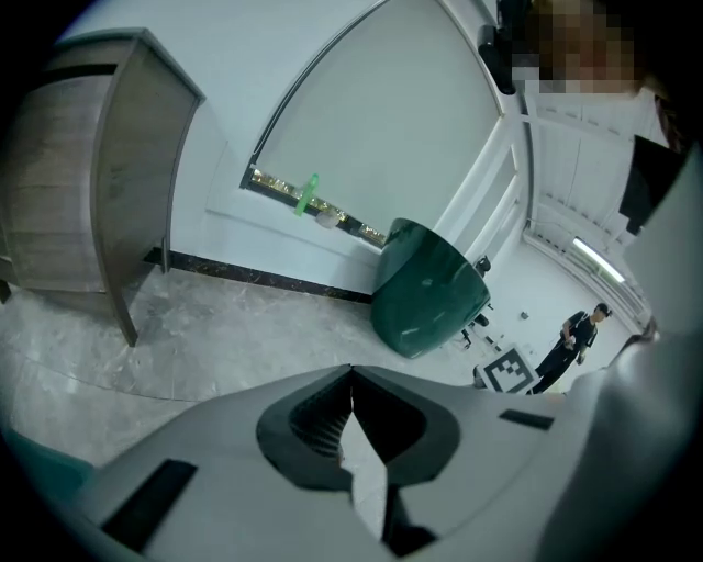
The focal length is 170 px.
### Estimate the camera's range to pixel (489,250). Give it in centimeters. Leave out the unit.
228

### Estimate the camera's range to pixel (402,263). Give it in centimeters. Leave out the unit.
81

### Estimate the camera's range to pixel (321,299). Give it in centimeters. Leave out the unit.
112

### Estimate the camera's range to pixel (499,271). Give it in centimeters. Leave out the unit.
286

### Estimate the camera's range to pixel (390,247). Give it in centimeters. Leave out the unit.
89

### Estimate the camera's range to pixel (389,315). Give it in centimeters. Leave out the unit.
97

